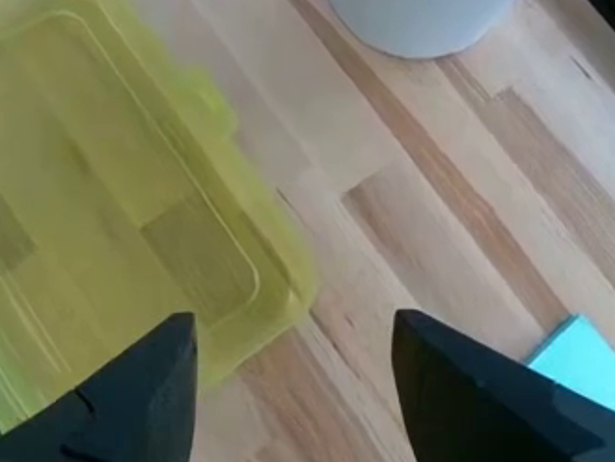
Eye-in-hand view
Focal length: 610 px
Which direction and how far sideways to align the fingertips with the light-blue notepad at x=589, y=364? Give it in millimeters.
right 158
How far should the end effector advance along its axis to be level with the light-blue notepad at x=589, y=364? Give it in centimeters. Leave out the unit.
15.7
